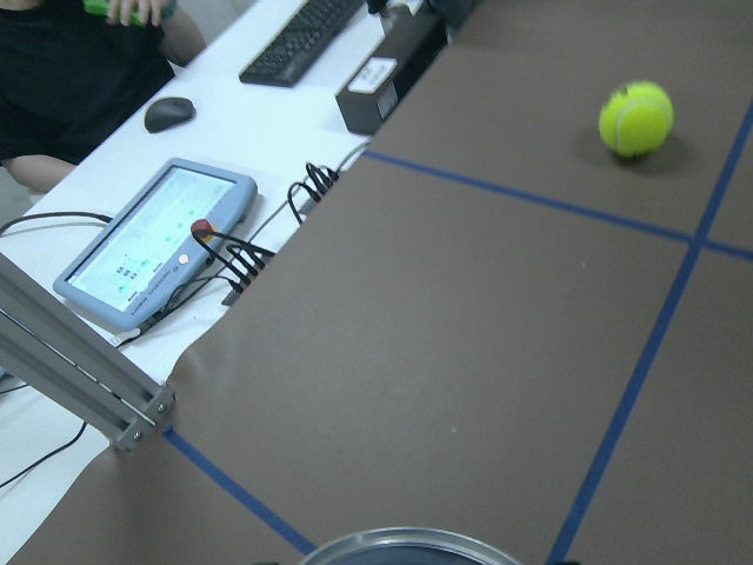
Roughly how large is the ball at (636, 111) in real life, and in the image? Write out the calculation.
True size ≈ 7.4 cm
Edges: (636, 81), (636, 157)
Size in pixels = 157 - 81 = 76 px
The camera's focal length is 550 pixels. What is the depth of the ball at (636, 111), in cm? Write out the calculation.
Distance from the camera = focal length * true size / size in pixels = 550 * 7.4 / 76 = 53.6 cm
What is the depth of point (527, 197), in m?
0.591
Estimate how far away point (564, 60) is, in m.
0.714
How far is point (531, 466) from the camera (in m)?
0.424
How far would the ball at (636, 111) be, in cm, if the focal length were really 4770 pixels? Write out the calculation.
Distance from the camera = focal length * true size / size in pixels = 4770 * 7.4 / 76 = 464.4 cm
